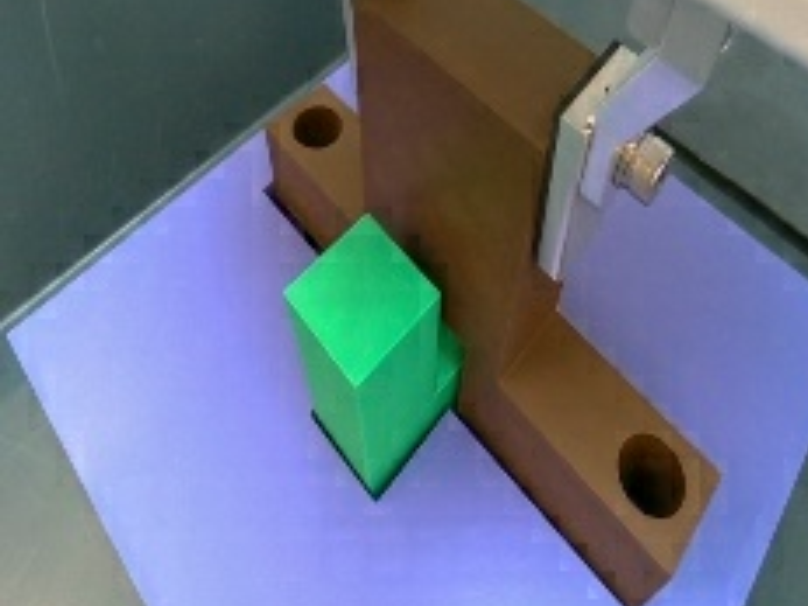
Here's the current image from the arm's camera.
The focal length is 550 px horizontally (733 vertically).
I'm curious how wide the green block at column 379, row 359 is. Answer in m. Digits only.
0.062
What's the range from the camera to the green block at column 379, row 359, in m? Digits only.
0.138
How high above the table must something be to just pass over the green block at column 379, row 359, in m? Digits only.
0.106
